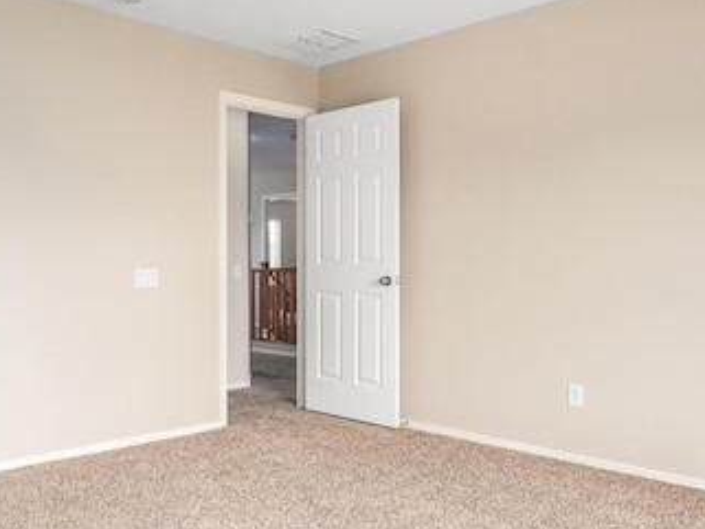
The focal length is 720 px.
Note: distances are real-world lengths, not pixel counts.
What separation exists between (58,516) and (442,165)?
3.00 metres

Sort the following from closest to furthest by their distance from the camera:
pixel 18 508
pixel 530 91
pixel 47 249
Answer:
pixel 18 508 < pixel 47 249 < pixel 530 91

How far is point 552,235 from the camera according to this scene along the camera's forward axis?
4.17 meters

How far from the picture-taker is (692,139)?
3720 millimetres

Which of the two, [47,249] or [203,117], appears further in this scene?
[203,117]

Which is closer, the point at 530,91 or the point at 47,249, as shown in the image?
the point at 47,249

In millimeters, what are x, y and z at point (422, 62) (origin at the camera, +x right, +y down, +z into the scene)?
(417, -1282, 4673)

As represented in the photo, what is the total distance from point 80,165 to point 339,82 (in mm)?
2096

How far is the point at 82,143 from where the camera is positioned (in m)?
3.74

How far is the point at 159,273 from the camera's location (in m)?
4.16

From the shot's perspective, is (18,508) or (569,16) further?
(569,16)

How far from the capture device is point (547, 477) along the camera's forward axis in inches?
148

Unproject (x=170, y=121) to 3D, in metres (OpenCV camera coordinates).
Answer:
(-1.11, -0.87, 4.22)

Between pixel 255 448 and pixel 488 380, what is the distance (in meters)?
1.41

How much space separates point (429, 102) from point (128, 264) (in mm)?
2134

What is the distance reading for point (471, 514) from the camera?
314cm

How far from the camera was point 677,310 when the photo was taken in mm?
3778

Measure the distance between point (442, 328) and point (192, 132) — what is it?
196 cm

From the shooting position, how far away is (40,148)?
354 cm

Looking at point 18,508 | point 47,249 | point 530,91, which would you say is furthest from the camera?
point 530,91

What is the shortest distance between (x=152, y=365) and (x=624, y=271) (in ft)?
8.49

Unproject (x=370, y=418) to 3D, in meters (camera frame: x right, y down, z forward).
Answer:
(0.09, 0.99, 4.76)

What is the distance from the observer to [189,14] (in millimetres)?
3975
